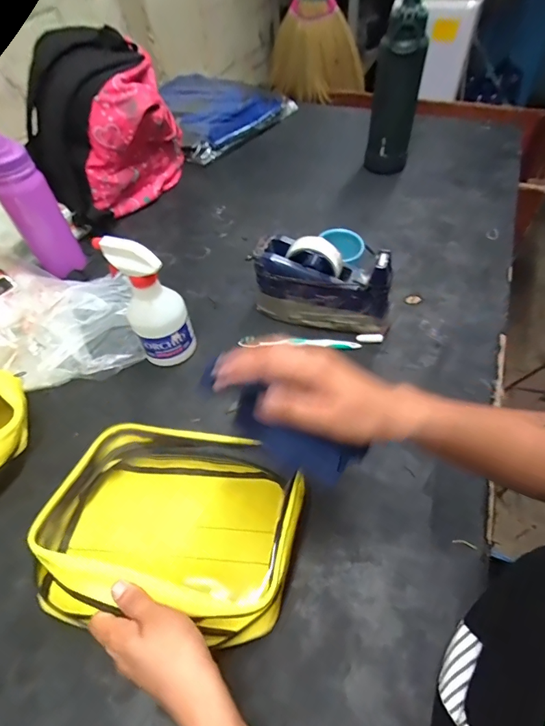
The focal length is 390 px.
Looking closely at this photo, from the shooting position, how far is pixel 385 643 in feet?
1.17

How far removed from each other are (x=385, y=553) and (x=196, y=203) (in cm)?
76.3

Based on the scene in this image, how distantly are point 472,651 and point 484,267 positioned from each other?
0.58 meters

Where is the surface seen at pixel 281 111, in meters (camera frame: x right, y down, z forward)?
(0.025, -0.716, 1.101)

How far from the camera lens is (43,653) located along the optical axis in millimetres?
365

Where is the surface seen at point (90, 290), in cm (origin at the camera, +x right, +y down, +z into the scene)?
(-29.5, -11.8, 62.7)

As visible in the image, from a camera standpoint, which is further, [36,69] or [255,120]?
[255,120]

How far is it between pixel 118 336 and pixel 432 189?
2.458 feet

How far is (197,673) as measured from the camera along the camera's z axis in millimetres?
275

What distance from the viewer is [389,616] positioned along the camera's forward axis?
369 millimetres

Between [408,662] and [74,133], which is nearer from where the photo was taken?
[408,662]

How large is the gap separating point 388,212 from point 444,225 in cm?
11.2

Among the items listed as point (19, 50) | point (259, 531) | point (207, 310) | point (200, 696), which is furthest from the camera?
point (19, 50)

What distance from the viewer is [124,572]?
13.16 inches

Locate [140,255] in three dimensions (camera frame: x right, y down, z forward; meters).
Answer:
(-0.156, -0.128, 0.458)

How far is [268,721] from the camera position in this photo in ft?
1.07

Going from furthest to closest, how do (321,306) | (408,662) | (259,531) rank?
(321,306), (259,531), (408,662)

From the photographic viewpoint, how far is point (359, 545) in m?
0.41

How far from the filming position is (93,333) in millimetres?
593

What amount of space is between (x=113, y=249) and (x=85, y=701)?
450mm

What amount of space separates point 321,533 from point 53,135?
0.82m

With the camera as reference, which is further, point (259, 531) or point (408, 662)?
point (259, 531)

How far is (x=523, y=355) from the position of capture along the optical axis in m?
1.51
